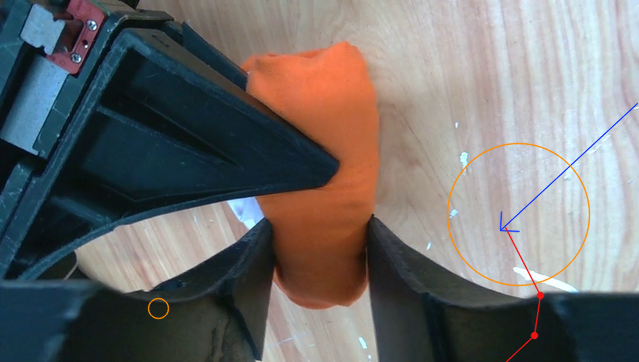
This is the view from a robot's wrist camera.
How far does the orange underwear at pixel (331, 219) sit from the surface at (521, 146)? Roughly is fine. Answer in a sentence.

The distance is about 8 cm.

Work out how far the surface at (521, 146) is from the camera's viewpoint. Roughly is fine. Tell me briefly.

13 cm, roughly.

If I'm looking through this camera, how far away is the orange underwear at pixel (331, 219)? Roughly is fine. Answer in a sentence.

That's 13 cm.

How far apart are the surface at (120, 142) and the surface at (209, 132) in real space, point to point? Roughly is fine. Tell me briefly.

approx 3 cm

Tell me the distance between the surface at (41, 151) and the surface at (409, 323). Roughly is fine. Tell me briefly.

Looks like 11 cm.

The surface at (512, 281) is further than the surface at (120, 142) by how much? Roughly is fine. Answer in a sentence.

The surface at (512, 281) is 5 cm farther back.

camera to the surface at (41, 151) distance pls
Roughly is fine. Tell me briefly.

About 9 cm from the camera.

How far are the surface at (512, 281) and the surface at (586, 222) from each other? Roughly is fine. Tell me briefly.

Looks like 4 cm.

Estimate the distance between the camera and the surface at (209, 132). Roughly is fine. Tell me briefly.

Roughly 11 cm from the viewpoint.

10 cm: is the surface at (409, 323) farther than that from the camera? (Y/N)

N.

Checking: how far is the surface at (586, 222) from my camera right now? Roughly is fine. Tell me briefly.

Roughly 14 cm.

